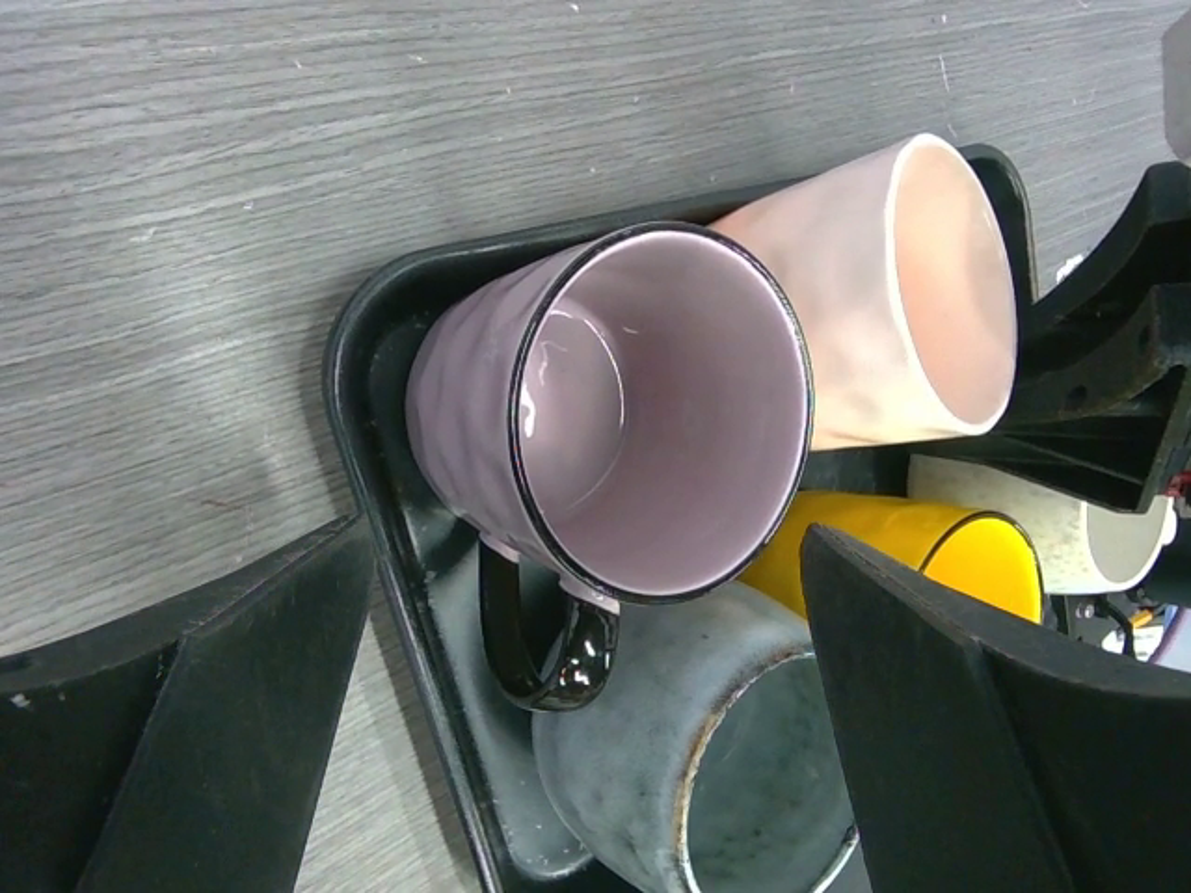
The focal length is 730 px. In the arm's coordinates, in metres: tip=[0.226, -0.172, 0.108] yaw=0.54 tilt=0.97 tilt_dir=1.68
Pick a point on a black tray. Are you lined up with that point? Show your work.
Black tray: pixel (523, 847)
Spot straight below the gripper: (502, 512)
Error right in the image ≈ 0.036 m
Error up in the image ≈ -0.127 m
Image right, in the arm's axes = (cos(yaw), sin(yaw)) = (cos(0.54), sin(0.54)) = (0.858, 0.514)
Image up, in the arm's axes = (-sin(yaw), cos(yaw)) = (-0.514, 0.858)
Move = error right * image right + error up * image up = 0.036 * (0.858, 0.514) + (-0.127) * (-0.514, 0.858) = (0.096, -0.090) m
Goal = tip + move = (0.226, -0.172) + (0.096, -0.090) = (0.322, -0.262) m
Length of the move = sqrt(0.096^2 + (-0.090)^2) = 0.132 m
Lined up (within 0.02 m)? 0.132 >= 0.02, so no
